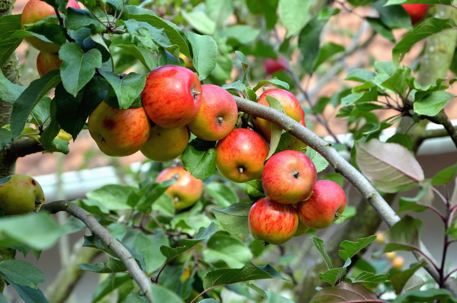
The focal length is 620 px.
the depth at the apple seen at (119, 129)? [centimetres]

65.7 centimetres

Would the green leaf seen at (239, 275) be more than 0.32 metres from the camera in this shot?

Yes

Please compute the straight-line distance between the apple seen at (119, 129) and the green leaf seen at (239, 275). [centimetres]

21.6 centimetres

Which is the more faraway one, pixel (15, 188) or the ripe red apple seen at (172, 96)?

Pixel (15, 188)

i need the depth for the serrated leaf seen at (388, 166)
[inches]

26.7 inches

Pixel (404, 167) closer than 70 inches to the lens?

Yes

